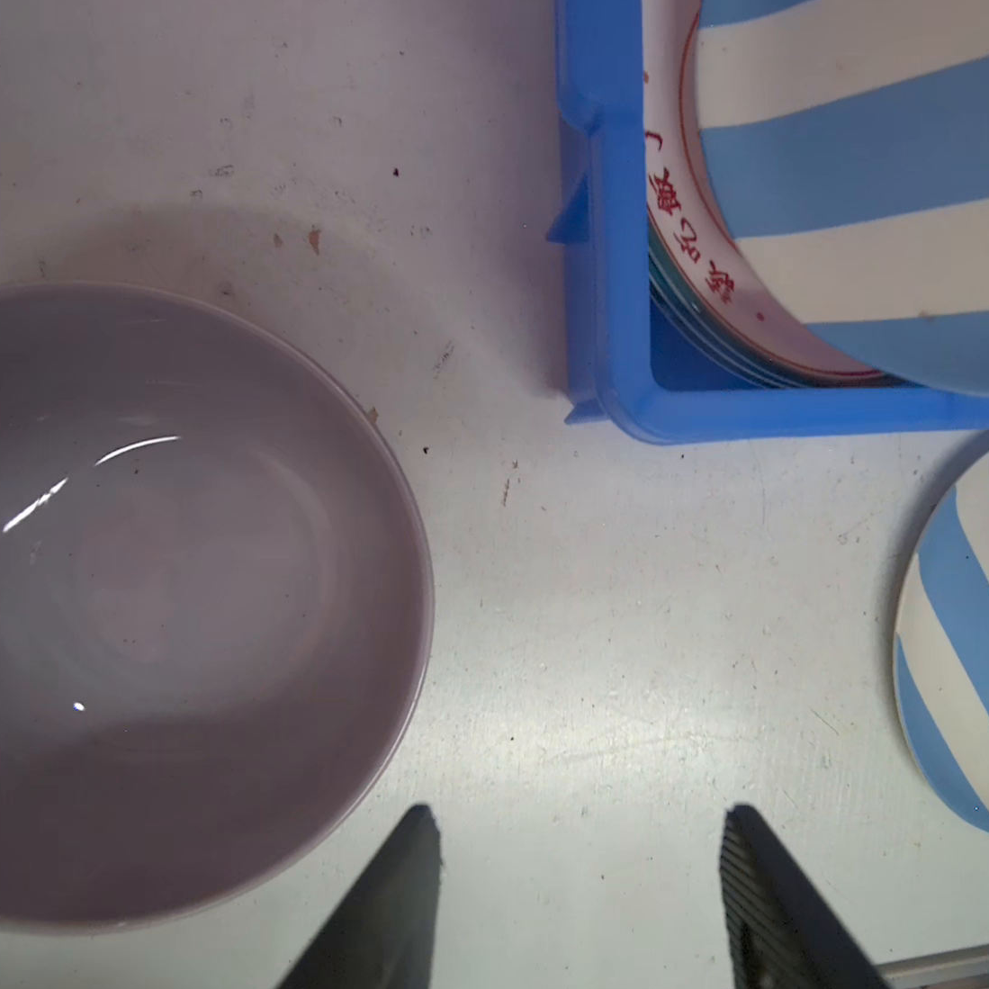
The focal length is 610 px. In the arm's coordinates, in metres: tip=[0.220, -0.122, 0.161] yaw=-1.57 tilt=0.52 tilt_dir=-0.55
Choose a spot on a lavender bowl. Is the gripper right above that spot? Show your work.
Lavender bowl: pixel (58, 595)
Going straight down, the gripper lands at: (463, 627)
Offset right in the picture ≈ -0.135 m
Offset up in the picture ≈ 0.018 m
Picture right, in the arm's axes = (cos(yaw), sin(yaw)) = (cos(-1.57), sin(-1.57)) = (0.001, -1.000)
Picture up, in the arm's axes = (-sin(yaw), cos(yaw)) = (1.000, 0.001)
Move = offset right * picture right + offset up * picture up = -0.135 * (0.001, -1.000) + 0.018 * (1.000, 0.001) = (0.018, 0.135) m
Goal = tip + move = (0.220, -0.122) + (0.018, 0.135) = (0.238, 0.013) m
Distance to move = sqrt(0.018^2 + 0.135^2) = 0.136 m
Lined up (within 0.02 m)? 0.136 >= 0.02, so no
